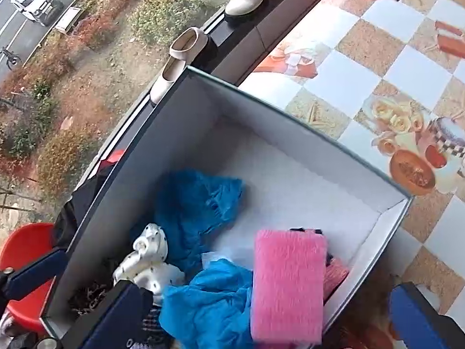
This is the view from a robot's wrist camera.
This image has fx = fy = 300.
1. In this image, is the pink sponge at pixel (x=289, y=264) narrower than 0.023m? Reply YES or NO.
NO.
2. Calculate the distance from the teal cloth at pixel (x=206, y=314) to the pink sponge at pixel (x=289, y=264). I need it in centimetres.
Around 7.1cm.
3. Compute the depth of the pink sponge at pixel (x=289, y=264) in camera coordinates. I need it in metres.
Around 0.186m.
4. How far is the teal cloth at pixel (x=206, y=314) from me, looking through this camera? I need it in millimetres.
Around 196mm.
